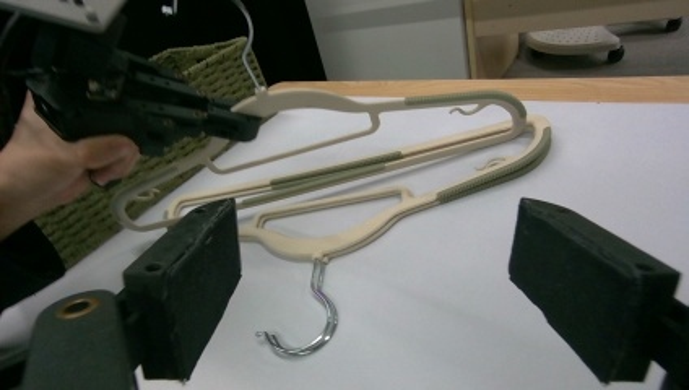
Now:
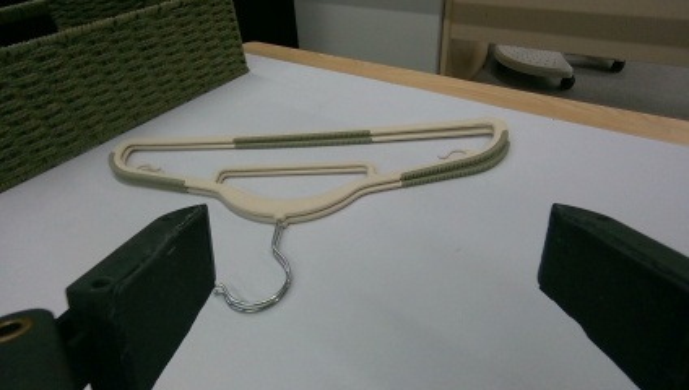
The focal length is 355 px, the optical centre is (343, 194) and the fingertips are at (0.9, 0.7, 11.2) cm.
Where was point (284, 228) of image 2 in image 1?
[326, 264]
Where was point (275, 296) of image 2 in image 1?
[320, 337]
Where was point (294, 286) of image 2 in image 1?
[338, 326]
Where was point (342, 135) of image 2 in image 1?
[373, 161]
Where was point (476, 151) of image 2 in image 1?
[517, 156]
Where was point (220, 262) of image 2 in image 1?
[264, 309]
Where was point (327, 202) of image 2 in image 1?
[364, 233]
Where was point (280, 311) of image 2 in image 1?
[326, 354]
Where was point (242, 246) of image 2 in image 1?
[284, 290]
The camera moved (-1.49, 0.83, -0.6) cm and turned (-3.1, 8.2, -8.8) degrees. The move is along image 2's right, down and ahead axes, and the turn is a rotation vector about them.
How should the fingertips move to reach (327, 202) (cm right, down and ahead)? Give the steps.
In image 1: (364, 233)
Lens distortion: small
Corrected for the turn = (364, 233) rotated by (3.1, -8.2, 8.8) degrees = (309, 213)
Disparity in x = 309 - 327 = -18 px
Pixels from centre = 309 - 343 = -34 px
Depth = (focal length × move right - pixels from centre × move ahead) / disparity = (355 × (-1.49) - (-34) × (-0.6)) / (-18) = (-528.95 - 20.4) / (-18) = -549.35 / (-18) = 30.5 cm
Right of the camera = (x - centre x) × depth / focal length = (327 - 343) × 30.5 / 355 = -1.4 cm
Down from the camera = (y - centre y) × depth / focal length = (202 - 194) × 30.5 / 355 = 0.7 cm
From the fingertips = (right, down, depth) - fingertips = (-1.4, 0.7, 30.5) - (0.9, 0.7, 11.2) = (-2.3, 0.0, 19.3) cm
Between the fingers? no
